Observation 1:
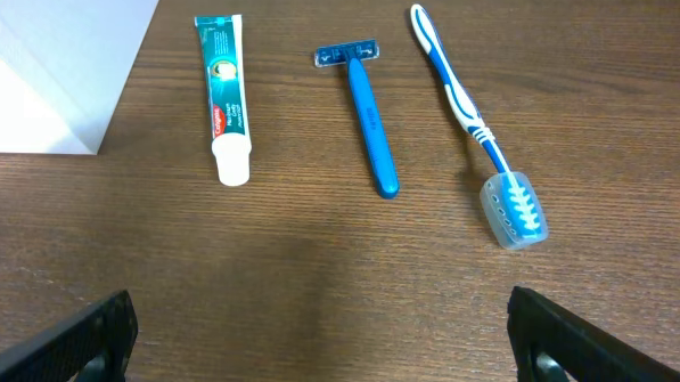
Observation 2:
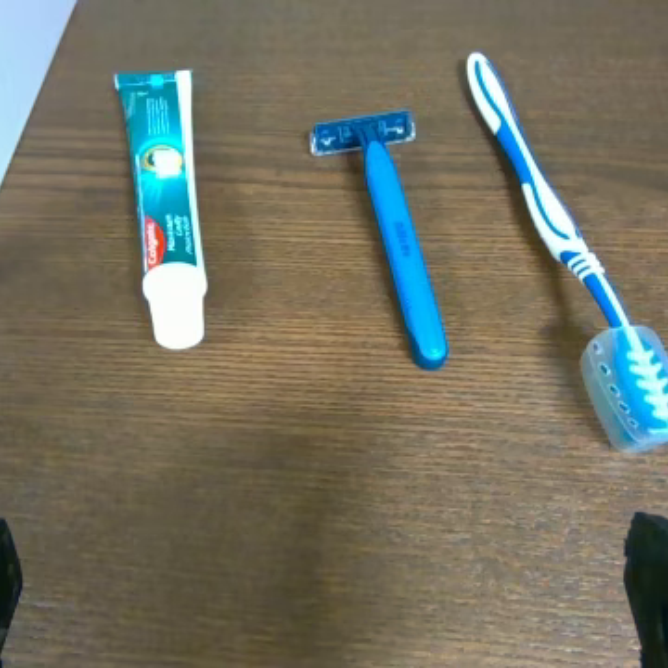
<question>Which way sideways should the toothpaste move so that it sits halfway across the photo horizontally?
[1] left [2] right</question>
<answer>[2]</answer>
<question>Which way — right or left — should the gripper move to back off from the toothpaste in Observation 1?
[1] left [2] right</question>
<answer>[2]</answer>
